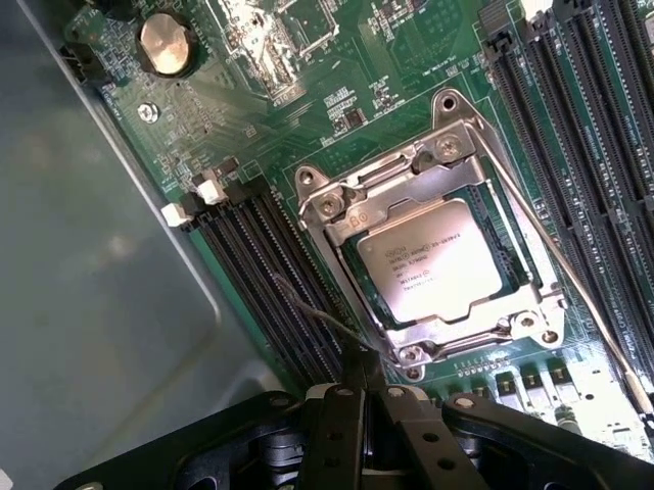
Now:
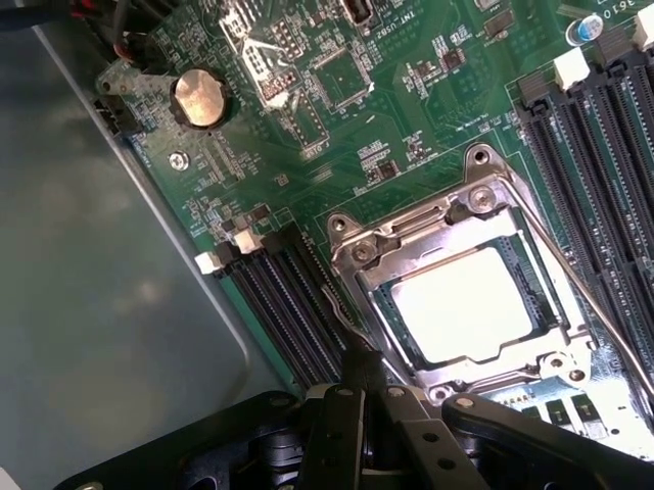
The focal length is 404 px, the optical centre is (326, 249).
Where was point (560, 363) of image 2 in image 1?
[531, 323]
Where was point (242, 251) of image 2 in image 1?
[206, 202]
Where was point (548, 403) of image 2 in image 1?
[521, 367]
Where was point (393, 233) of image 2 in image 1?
[360, 184]
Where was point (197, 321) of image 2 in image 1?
[165, 275]
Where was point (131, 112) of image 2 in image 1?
[100, 62]
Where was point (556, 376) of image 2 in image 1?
[528, 337]
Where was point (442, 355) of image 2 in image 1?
[412, 315]
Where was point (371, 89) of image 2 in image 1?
[336, 32]
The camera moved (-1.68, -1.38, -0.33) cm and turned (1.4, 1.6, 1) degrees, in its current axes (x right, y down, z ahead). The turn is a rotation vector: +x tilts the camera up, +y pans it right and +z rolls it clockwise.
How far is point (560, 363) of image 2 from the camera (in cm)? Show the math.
Same point in image 1: (531, 323)
Lens distortion: small
Without the rotation = (531, 323) rotated by (-1.4, -1.6, -1) degrees = (519, 329)
Shift in x = 519 - 560 = -41 px
Pixels from centre = 519 - 326 = 193 px
Depth = (focal length * move right - pixels from centre * move ahead) / shift = (404 * (-1.68) - 193 * (-0.33)) / (-41) = (-678.72 - (-63.69)) / (-41) = -615.03 / (-41) = 15.0 cm
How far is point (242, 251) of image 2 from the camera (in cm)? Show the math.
Same point in image 1: (206, 202)
Lens distortion: small
Without the rotation = (206, 202) rotated by (-1.4, -1.6, -1) degrees = (193, 214)
Shift in x = 193 - 242 = -49 px
Pixels from centre = 193 - 326 = -133 px
Depth = (focal length * move right - pixels from centre * move ahead) / shift = (404 * (-1.68) - (-133) * (-0.33)) / (-49) = (-678.72 - 43.89) / (-49) = -722.61 / (-49) = 14.7 cm
